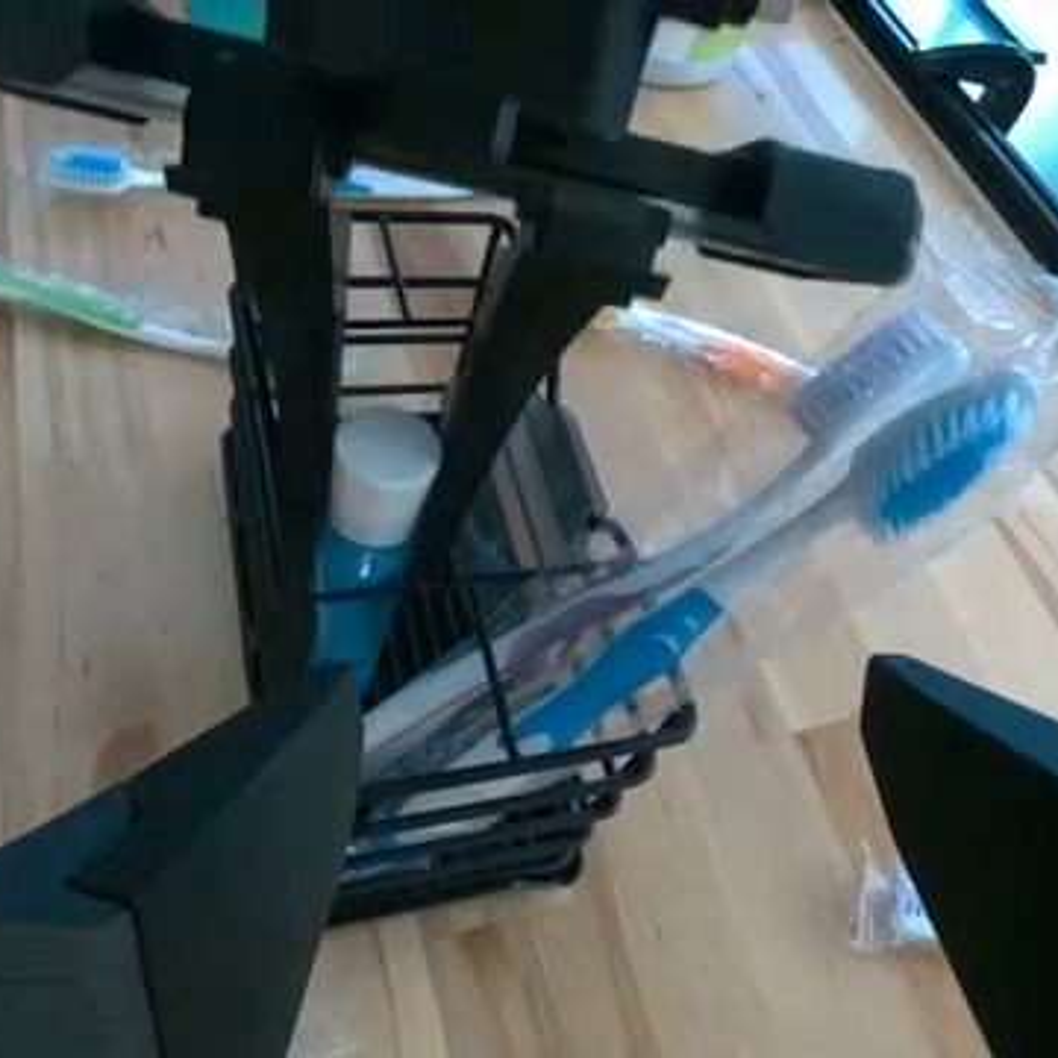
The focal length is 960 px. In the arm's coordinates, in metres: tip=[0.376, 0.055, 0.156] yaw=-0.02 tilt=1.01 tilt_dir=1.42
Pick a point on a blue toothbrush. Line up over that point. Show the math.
Blue toothbrush: pixel (936, 454)
Going straight down, the gripper lands at: (451, 985)
Offset right in the picture ≈ 0.047 m
Offset up in the picture ≈ 0.040 m
Picture right, in the arm's axes = (cos(yaw), sin(yaw)) = (cos(-0.02), sin(-0.02)) = (1.000, -0.020)
Picture up, in the arm's axes = (-sin(yaw), cos(yaw)) = (0.020, 1.000)
Move = offset right × picture right + offset up × picture up = 0.047 × (1.000, -0.020) + 0.040 × (0.020, 1.000) = (0.048, 0.039) m
Target = tip + move = (0.376, 0.055) + (0.048, 0.039) = (0.424, 0.094) m
Distance to move = √(0.048² + 0.039²) = 0.062 m
Lined up already (within 0.02 m)? 0.062 ≥ 0.02, so no
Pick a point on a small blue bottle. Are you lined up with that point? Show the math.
Small blue bottle: pixel (386, 456)
Going straight down, the gripper lands at: (451, 985)
Offset right in the picture ≈ -0.032 m
Offset up in the picture ≈ 0.075 m
Picture right, in the arm's axes = (cos(yaw), sin(yaw)) = (cos(-0.02), sin(-0.02)) = (1.000, -0.020)
Picture up, in the arm's axes = (-sin(yaw), cos(yaw)) = (0.020, 1.000)
Move = offset right × picture right + offset up × picture up = -0.032 × (1.000, -0.020) + 0.075 × (0.020, 1.000) = (-0.030, 0.076) m
Target = tip + move = (0.376, 0.055) + (-0.030, 0.076) = (0.346, 0.131) m
Distance to move = √((-0.030)² + 0.076²) = 0.082 m
Lined up (within 0.02 m)? 0.082 ≥ 0.02, so no
